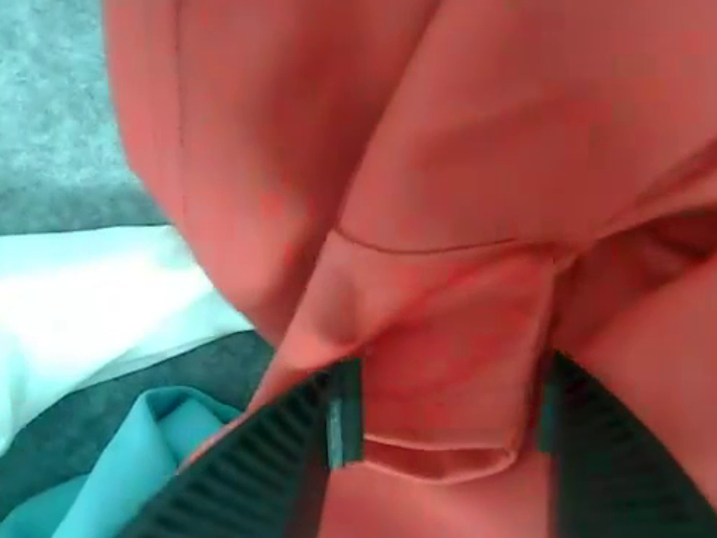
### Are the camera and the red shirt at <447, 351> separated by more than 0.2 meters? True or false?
False

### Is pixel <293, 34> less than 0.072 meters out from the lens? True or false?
False

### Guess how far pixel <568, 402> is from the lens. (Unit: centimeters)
About 10.8 centimeters

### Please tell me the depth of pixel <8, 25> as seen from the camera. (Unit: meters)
About 0.156 meters

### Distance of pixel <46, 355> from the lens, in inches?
About 6.6 inches

